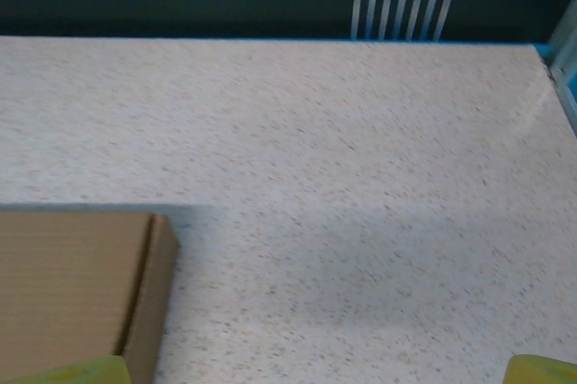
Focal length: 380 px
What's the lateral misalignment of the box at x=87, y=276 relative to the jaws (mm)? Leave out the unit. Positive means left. 155
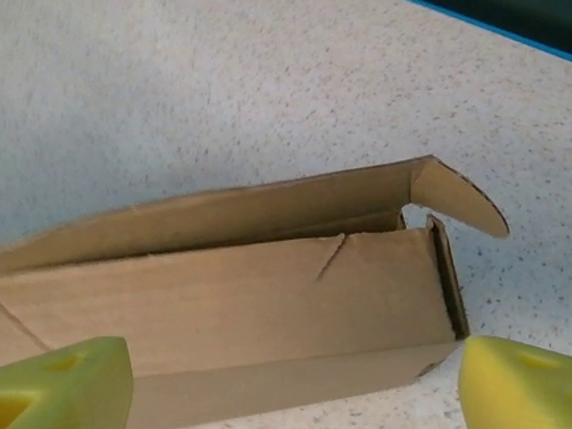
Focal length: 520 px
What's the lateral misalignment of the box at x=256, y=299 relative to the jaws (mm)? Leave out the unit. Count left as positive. 14
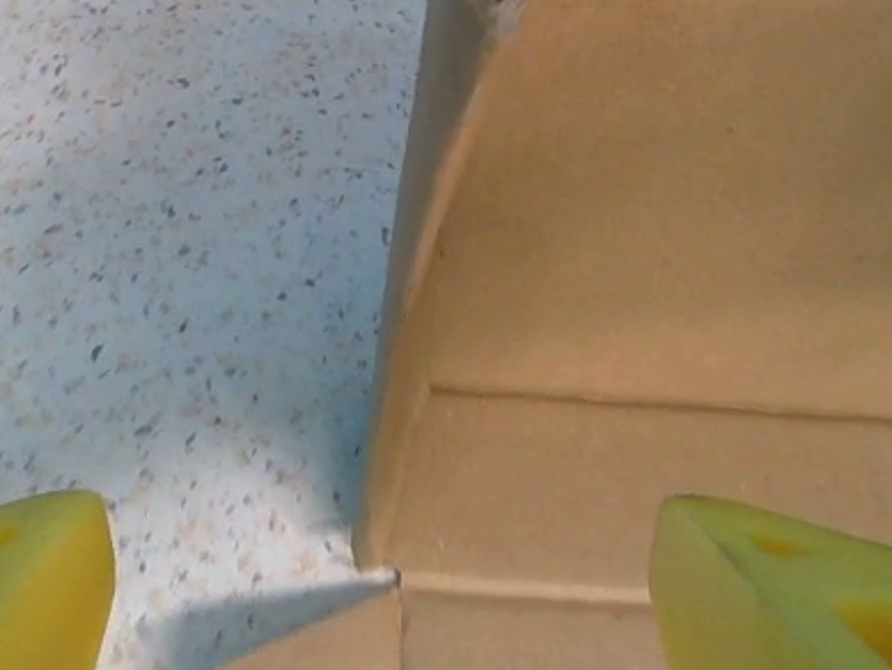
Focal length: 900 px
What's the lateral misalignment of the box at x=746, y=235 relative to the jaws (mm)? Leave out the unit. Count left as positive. -74
